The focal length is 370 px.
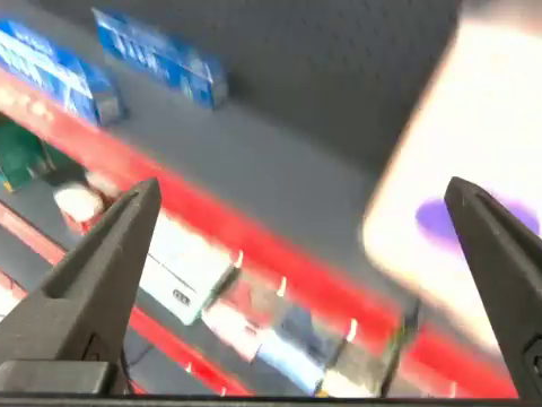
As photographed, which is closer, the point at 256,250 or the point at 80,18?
the point at 256,250

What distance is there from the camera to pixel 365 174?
374 mm

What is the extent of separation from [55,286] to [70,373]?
0.098ft

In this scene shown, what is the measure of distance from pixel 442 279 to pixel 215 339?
479 mm

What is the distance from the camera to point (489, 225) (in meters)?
0.111

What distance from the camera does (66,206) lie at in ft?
2.335

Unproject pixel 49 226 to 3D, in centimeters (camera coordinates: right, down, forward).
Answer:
(-44.7, 4.6, 74.7)

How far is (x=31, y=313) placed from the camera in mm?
83

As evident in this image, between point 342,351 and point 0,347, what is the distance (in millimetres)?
616

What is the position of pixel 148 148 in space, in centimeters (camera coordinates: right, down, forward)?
(-11.7, -5.2, 35.3)

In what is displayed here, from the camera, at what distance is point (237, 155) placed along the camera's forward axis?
1.186 feet

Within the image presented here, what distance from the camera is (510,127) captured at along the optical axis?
0.607 feet

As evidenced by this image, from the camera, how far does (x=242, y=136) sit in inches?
15.04

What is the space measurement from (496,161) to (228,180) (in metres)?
0.213

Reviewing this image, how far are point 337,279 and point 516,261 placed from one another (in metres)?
0.198

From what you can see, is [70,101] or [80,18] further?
[80,18]

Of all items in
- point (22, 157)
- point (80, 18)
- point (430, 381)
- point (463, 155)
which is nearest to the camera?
point (463, 155)

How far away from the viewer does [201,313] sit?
65.6 cm

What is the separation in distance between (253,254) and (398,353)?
0.134 meters

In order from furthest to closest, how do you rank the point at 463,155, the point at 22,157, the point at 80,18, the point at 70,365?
the point at 22,157 → the point at 80,18 → the point at 463,155 → the point at 70,365

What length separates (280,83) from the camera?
0.455 m

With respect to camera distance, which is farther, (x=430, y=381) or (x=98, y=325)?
(x=430, y=381)

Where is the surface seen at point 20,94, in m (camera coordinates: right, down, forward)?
(-0.276, -0.121, 0.409)
